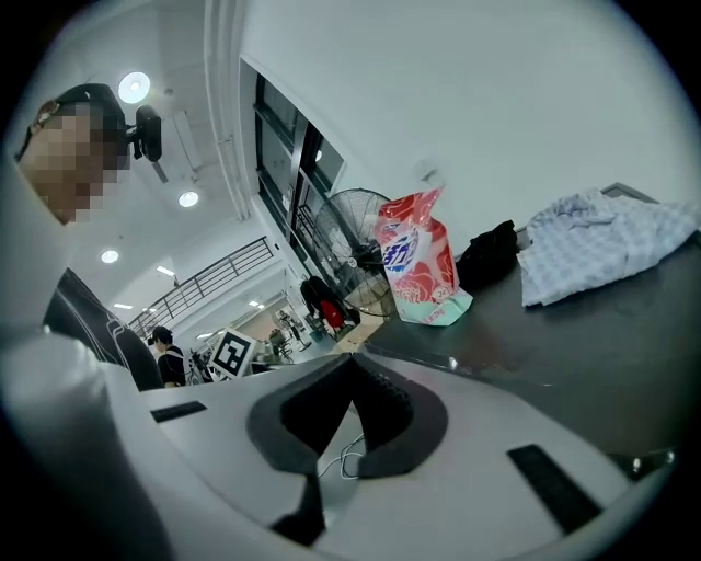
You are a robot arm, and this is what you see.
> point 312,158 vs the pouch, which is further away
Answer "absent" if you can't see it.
Point 312,158.
